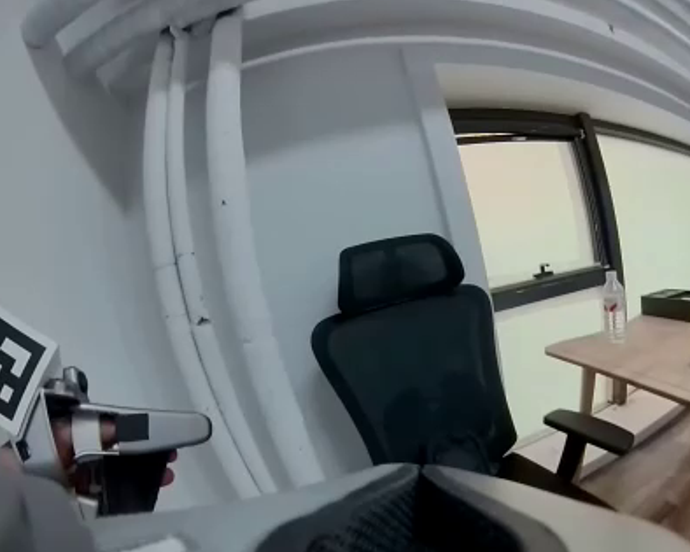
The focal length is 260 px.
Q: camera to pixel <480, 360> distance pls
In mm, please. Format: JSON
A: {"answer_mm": 656}
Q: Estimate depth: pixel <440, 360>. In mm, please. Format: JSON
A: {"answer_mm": 654}
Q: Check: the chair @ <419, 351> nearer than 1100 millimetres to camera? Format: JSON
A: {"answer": true}
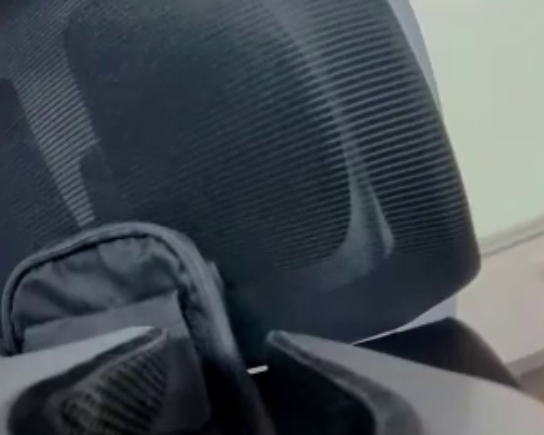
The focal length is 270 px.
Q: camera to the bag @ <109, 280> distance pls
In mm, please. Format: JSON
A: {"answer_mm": 121}
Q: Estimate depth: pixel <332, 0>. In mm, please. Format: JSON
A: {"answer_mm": 127}
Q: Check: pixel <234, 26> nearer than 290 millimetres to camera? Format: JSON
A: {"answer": true}
